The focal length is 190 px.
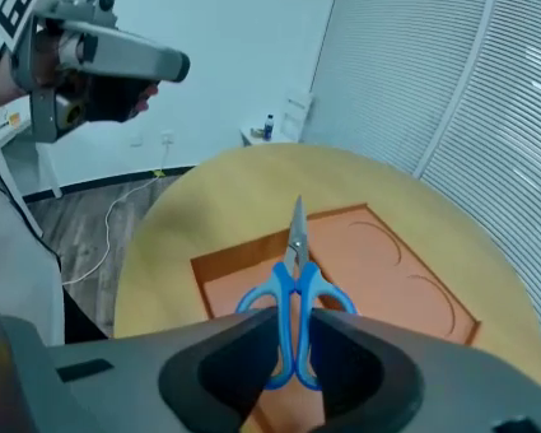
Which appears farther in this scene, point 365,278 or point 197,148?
point 197,148

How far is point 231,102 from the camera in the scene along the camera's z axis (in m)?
1.566

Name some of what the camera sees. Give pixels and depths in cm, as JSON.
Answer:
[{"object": "open orange box", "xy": [397, 269], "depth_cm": 20.5}]

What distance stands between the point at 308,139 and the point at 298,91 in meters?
0.460

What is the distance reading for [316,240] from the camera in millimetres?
230

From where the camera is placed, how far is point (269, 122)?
1.504 metres

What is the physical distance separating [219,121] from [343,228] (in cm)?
175.1

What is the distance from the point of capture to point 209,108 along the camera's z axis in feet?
5.069

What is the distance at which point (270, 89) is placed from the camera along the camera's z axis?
158.7 cm

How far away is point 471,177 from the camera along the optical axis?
0.551 metres

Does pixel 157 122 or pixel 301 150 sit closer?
pixel 301 150

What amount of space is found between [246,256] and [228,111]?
172.9cm

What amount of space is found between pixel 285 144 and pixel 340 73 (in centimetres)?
98.7

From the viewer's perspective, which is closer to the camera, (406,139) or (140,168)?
(406,139)

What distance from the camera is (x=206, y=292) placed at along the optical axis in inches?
9.17

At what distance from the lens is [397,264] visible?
21.1 cm

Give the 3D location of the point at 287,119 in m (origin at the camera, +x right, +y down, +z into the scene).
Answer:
(0.142, -0.950, 1.754)

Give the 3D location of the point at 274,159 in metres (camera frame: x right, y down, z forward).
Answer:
(0.009, -0.168, 0.558)
